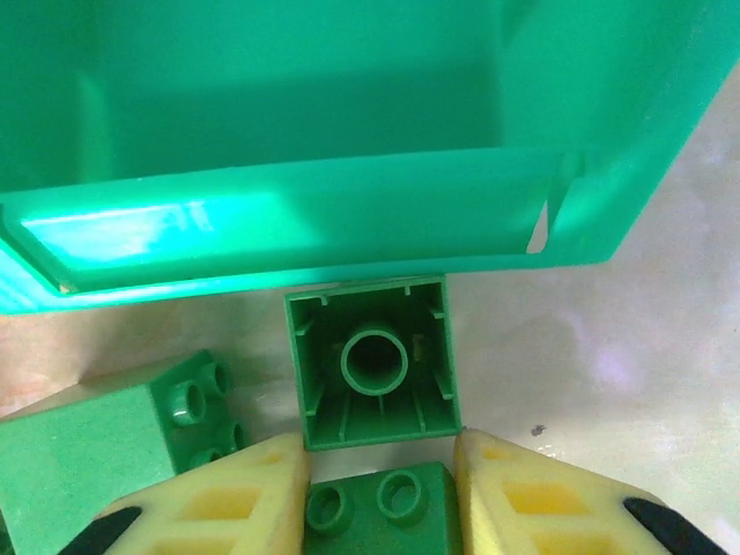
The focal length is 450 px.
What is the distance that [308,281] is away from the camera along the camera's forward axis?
0.087 m

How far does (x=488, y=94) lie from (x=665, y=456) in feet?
0.350

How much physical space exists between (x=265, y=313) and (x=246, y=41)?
0.070 meters

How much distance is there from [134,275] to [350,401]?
51mm

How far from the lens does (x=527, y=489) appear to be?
0.232ft

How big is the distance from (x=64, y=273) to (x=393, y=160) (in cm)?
6.3

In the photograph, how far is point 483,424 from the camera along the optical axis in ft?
0.396

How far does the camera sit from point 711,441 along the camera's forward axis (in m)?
0.120

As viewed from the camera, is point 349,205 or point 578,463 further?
point 578,463

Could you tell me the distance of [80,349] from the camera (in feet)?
0.399

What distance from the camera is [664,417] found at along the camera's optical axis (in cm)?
12.0

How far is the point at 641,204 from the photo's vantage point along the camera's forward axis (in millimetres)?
73

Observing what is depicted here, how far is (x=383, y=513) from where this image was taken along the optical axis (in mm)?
74

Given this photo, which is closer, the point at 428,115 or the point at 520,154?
the point at 520,154

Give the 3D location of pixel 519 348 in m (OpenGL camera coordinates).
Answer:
(0.039, -0.019, -0.119)

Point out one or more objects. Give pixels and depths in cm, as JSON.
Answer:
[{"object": "studded green brick", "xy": [365, 509], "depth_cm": 7.9}, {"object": "square green brick", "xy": [374, 363], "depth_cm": 10.0}]

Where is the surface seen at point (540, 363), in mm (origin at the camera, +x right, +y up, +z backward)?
(44, -23, -119)

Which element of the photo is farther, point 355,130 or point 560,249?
point 355,130
